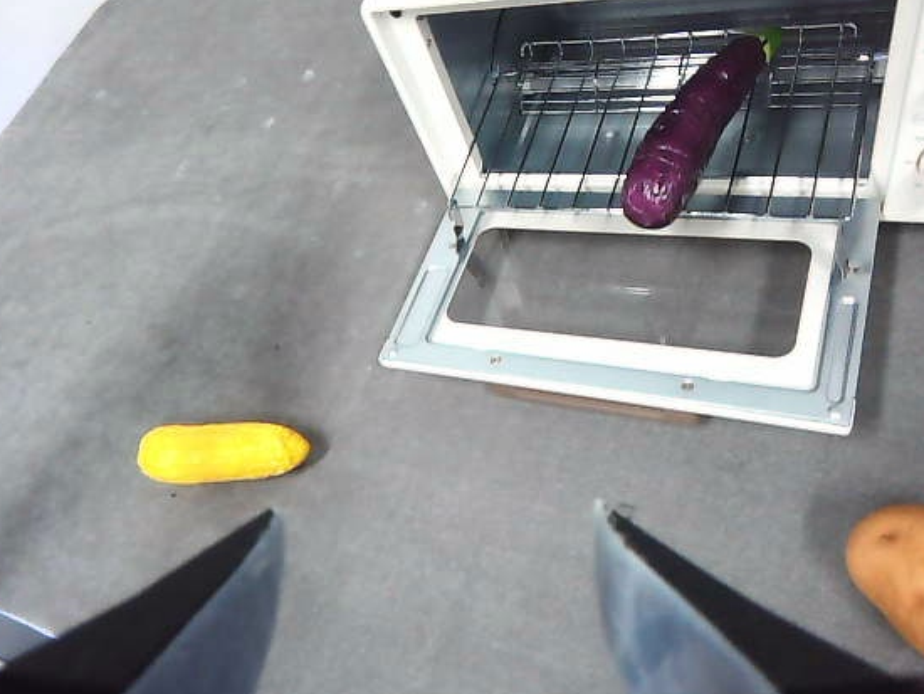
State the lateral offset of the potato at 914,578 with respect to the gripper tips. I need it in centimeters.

right: 21.4 centimeters

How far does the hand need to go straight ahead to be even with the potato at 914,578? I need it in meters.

0.186 meters

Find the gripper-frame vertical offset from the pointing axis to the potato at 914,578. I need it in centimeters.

down: 13.8 centimeters

